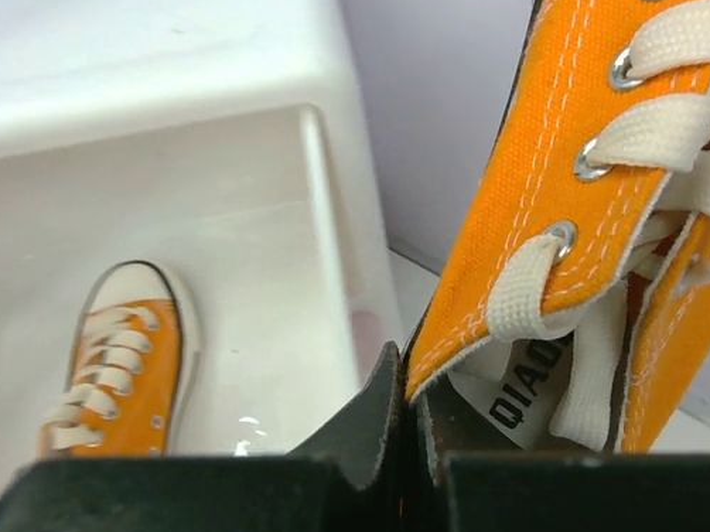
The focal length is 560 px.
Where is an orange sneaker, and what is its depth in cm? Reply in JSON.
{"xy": [135, 351], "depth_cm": 35.6}
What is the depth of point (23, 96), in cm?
28.4
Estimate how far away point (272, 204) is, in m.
0.47
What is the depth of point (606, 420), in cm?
10.9
